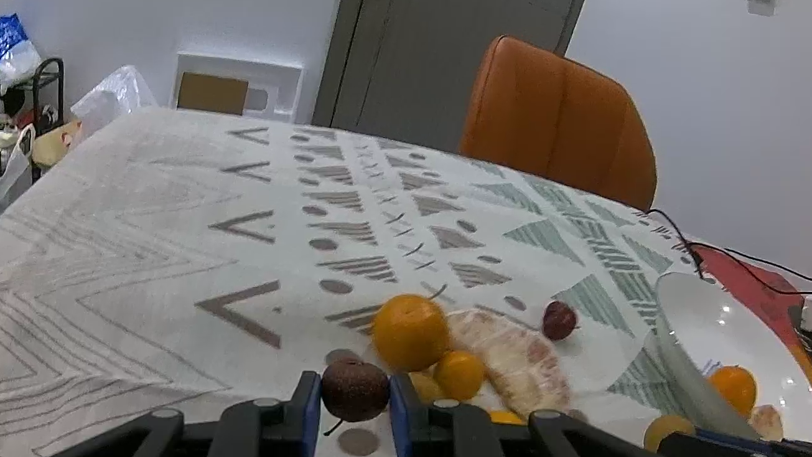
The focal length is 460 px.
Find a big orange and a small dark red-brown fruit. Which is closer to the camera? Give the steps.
Big orange: at (409, 325), depth ≈ 21.9 cm
Small dark red-brown fruit: at (560, 317), depth ≈ 27.9 cm
Comparison: 21.9 < 27.9
Answer: big orange
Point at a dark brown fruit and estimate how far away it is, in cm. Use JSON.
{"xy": [353, 386], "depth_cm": 13.3}
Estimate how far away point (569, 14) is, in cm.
148.8
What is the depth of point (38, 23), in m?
1.261
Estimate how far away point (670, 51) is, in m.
1.045
